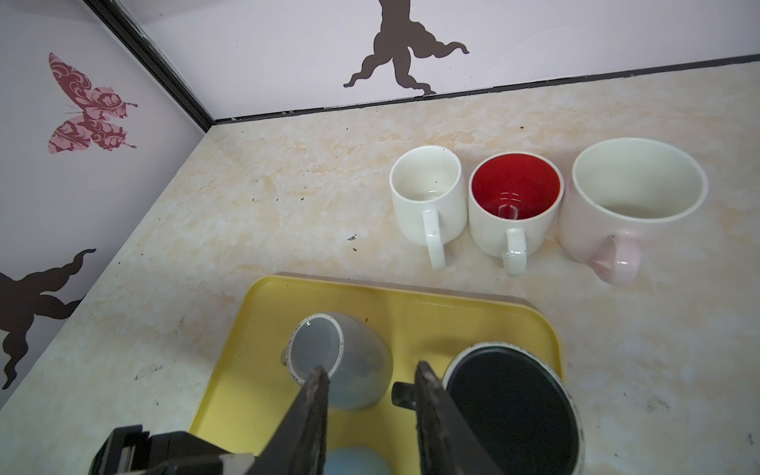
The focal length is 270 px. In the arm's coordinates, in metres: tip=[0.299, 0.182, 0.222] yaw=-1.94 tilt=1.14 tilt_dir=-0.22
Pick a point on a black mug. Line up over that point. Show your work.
Black mug: pixel (513, 401)
Where the gripper would land: (439, 421)
Offset right in the image ~ 0.057 m
Offset up in the image ~ 0.004 m
Image right, in the arm's axes = (cos(yaw), sin(yaw)) = (cos(-1.94), sin(-1.94)) = (-0.361, -0.933)
Image up, in the arm's axes = (-sin(yaw), cos(yaw)) = (0.933, -0.361)
Move = offset right * image right + offset up * image up = 0.057 * (-0.361, -0.933) + 0.004 * (0.933, -0.361) = (-0.017, -0.055) m
Goal = tip + move = (0.299, 0.182) + (-0.017, -0.055) = (0.282, 0.127) m
Length of the move = sqrt((-0.017)**2 + (-0.055)**2) = 0.058 m
Lined up before moving (within 0.02 m)? 0.058 >= 0.02, so no
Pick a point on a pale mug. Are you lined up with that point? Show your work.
Pale mug: pixel (515, 182)
Where the gripper would land: (439, 421)
Offset right in the image ~ 0.125 m
Offset up in the image ~ 0.210 m
Image right, in the arm's axes = (cos(yaw), sin(yaw)) = (cos(-1.94), sin(-1.94)) = (-0.361, -0.933)
Image up, in the arm's axes = (-sin(yaw), cos(yaw)) = (0.933, -0.361)
Move = offset right * image right + offset up * image up = 0.125 * (-0.361, -0.933) + 0.210 * (0.933, -0.361) = (0.151, -0.192) m
Goal = tip + move = (0.299, 0.182) + (0.151, -0.192) = (0.450, -0.010) m
Length of the move = sqrt(0.151**2 + (-0.192)**2) = 0.244 m
Lined up (within 0.02 m)? 0.244 >= 0.02, so no
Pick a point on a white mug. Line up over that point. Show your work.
White mug: pixel (637, 185)
Where the gripper would land: (439, 421)
Offset right in the image ~ 0.214 m
Offset up in the image ~ 0.164 m
Image right, in the arm's axes = (cos(yaw), sin(yaw)) = (cos(-1.94), sin(-1.94)) = (-0.361, -0.933)
Image up, in the arm's axes = (-sin(yaw), cos(yaw)) = (0.933, -0.361)
Move = offset right * image right + offset up * image up = 0.214 * (-0.361, -0.933) + 0.164 * (0.933, -0.361) = (0.076, -0.259) m
Goal = tip + move = (0.299, 0.182) + (0.076, -0.259) = (0.375, -0.077) m
Length of the move = sqrt(0.076**2 + (-0.259)**2) = 0.270 m
Lined up before moving (within 0.02 m)? 0.270 >= 0.02, so no
